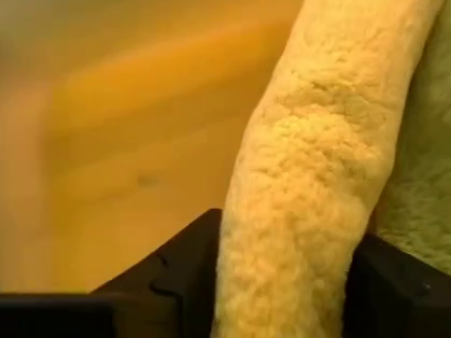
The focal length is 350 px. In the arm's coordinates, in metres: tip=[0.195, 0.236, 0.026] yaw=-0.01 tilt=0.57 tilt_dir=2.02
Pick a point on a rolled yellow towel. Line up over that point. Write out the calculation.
Rolled yellow towel: pixel (322, 174)
Where the gripper would land: (276, 227)
Gap right in the image: about 0.017 m
Gap up in the image: about 0.012 m
Image right, in the arm's axes = (cos(yaw), sin(yaw)) = (cos(-0.01), sin(-0.01)) = (1.000, -0.010)
Image up, in the arm's axes = (-sin(yaw), cos(yaw)) = (0.010, 1.000)
Move = gap right * image right + gap up * image up = 0.017 * (1.000, -0.010) + 0.012 * (0.010, 1.000) = (0.017, 0.012) m
Goal = tip + move = (0.195, 0.236) + (0.017, 0.012) = (0.212, 0.248) m
Length of the move = sqrt(0.017^2 + 0.012^2) = 0.021 m
Lined up already (within 0.02 m)? 0.021 >= 0.02, so no
